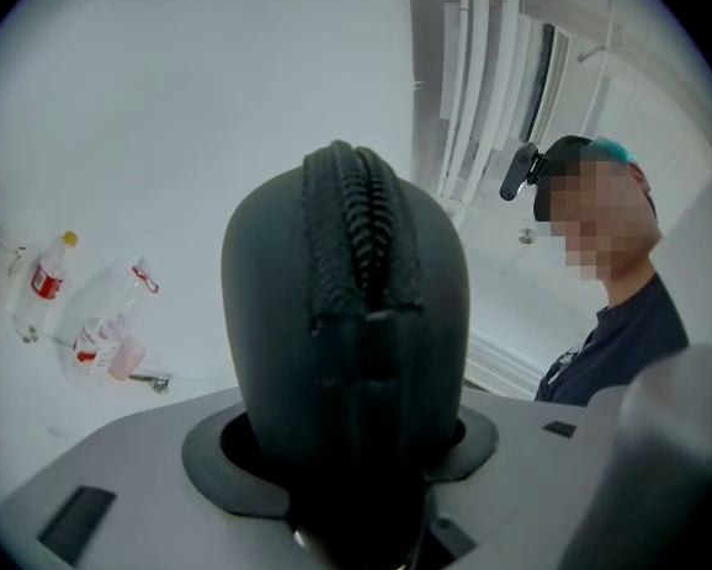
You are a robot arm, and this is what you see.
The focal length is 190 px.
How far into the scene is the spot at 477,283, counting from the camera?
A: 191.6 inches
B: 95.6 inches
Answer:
B
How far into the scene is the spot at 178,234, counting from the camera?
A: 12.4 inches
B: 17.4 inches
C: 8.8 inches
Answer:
A
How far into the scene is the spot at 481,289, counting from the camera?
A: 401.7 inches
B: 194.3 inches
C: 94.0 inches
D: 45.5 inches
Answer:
C
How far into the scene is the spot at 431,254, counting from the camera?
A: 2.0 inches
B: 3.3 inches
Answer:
A
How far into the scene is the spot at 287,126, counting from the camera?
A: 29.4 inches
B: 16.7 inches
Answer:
B
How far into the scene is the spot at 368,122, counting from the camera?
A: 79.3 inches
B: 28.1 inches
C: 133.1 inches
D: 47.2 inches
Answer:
B
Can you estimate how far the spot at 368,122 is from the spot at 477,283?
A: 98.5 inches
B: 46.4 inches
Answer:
A
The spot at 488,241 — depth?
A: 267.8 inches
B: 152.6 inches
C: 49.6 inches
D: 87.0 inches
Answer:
D
